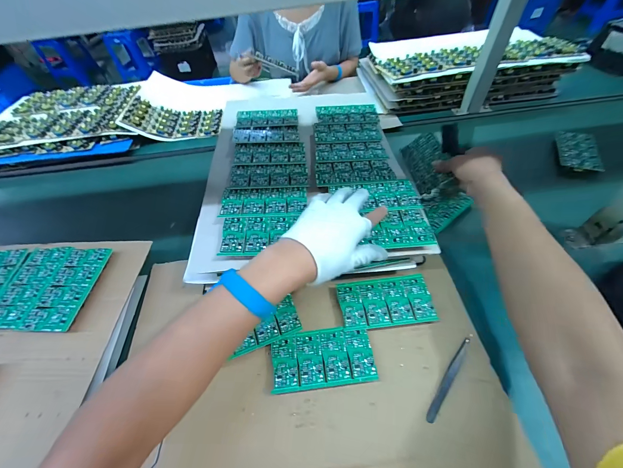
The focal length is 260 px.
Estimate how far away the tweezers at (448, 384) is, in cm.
33.9
